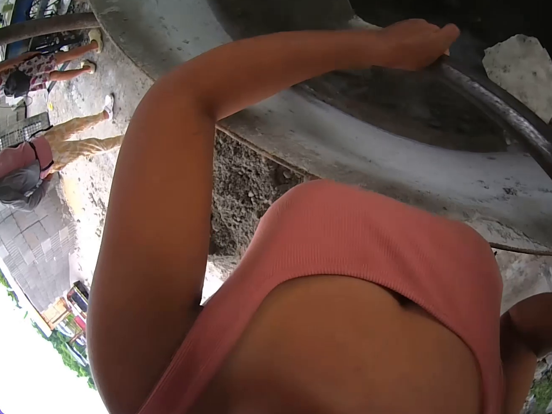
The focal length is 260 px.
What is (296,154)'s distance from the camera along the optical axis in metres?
0.296

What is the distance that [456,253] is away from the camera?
0.163 m

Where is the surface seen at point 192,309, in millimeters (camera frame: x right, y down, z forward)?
(-53, 65, 151)

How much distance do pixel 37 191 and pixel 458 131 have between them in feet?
6.936

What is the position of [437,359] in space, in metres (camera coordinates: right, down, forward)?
(0.110, 0.098, 0.125)

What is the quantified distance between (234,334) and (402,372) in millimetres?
108

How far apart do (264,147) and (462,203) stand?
264mm

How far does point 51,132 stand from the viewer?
3.991ft

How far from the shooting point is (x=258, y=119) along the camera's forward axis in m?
0.334

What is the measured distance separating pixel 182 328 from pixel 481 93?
0.299 meters

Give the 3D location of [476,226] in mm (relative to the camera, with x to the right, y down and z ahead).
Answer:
(238, 17, 238)

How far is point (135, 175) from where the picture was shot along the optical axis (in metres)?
0.163

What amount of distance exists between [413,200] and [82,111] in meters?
2.962

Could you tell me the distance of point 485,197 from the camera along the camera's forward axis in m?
0.300

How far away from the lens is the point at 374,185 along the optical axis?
0.281 metres

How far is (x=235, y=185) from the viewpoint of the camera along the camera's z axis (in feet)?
4.539

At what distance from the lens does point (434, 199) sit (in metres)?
0.278
